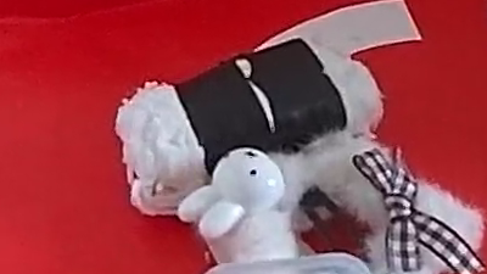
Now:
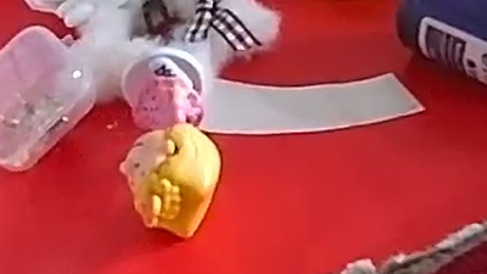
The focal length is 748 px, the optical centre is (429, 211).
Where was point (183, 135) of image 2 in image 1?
out of view
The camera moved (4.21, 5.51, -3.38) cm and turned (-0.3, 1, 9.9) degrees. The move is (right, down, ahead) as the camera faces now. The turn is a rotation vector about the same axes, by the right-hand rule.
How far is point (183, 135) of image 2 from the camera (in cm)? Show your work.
In image 1: out of view, so can't triangulate
Depth ≈ 15.1 cm
